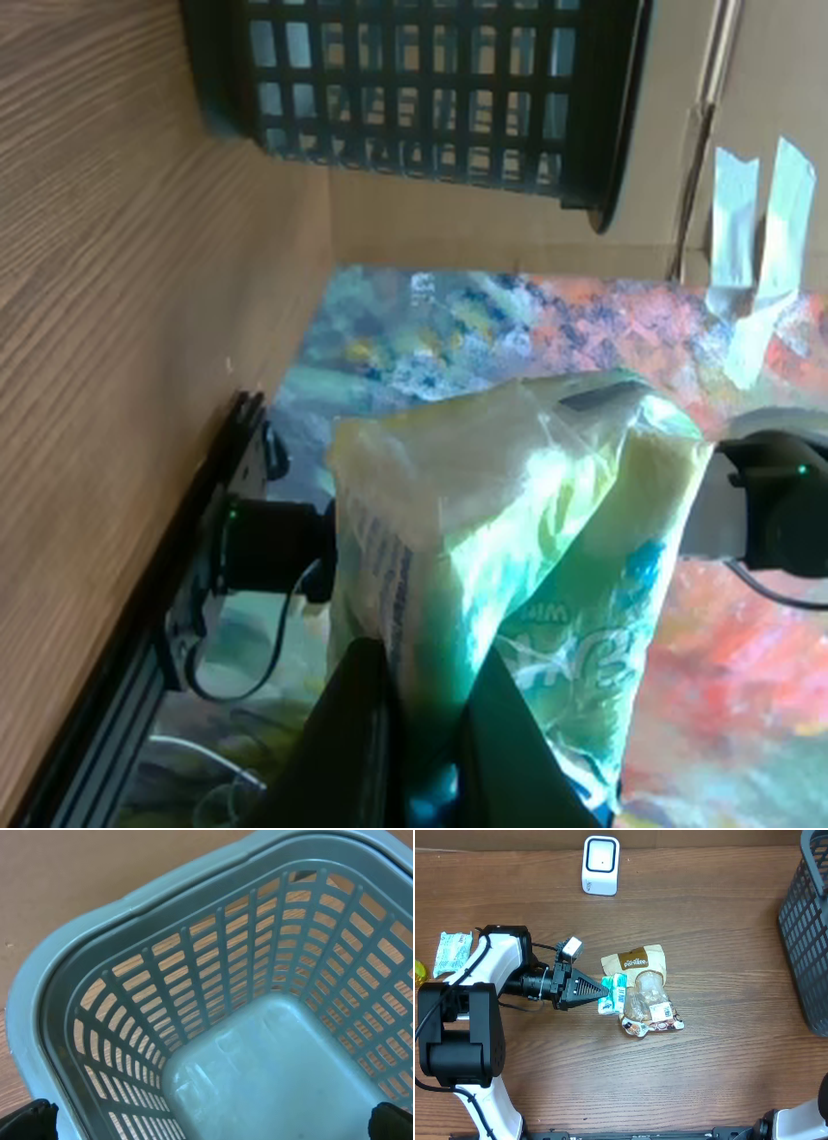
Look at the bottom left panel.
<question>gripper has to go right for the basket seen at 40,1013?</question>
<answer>No</answer>
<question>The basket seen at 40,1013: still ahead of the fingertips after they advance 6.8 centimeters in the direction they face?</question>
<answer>Yes</answer>
